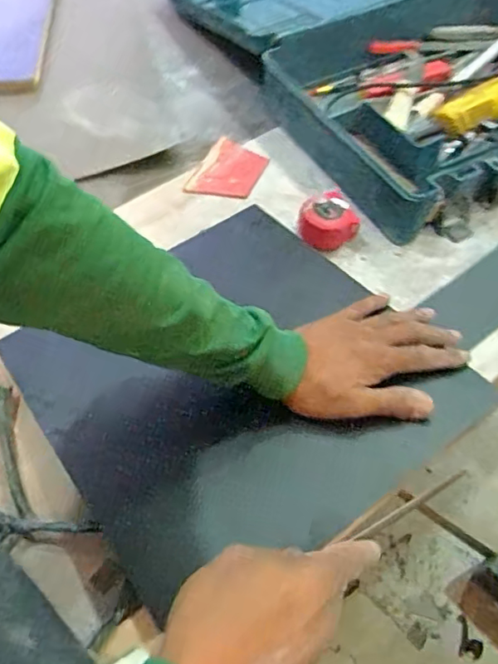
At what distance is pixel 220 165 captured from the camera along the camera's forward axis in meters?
0.783

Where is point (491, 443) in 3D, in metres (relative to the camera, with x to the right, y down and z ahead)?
(0.399, 0.185, 0.939)

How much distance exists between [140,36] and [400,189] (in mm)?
610

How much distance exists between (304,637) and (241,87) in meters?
0.792

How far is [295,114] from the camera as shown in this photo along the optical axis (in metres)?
0.819

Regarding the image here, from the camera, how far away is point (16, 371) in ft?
1.871

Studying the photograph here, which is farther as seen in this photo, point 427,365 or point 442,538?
point 442,538

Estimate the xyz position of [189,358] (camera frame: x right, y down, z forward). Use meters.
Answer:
(-0.048, 0.021, 0.454)

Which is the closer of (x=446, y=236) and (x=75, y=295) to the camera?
(x=75, y=295)

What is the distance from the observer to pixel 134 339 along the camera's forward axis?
0.427 metres

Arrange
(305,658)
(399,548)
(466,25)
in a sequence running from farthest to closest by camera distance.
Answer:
1. (466,25)
2. (399,548)
3. (305,658)

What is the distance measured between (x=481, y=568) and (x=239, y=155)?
69.6 centimetres

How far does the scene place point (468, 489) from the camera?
899 mm

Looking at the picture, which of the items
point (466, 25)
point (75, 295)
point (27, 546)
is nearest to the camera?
point (75, 295)

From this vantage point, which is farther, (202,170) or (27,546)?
(202,170)

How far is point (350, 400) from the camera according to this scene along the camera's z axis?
0.491m

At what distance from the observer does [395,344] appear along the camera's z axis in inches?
21.10

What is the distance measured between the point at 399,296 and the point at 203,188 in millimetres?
296

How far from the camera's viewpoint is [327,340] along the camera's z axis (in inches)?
20.57

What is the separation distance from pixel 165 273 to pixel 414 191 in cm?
37.5

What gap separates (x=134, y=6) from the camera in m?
1.067

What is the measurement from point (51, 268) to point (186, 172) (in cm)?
44.9

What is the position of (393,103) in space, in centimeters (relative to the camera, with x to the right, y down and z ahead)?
(21.0, -33.3, 83.3)
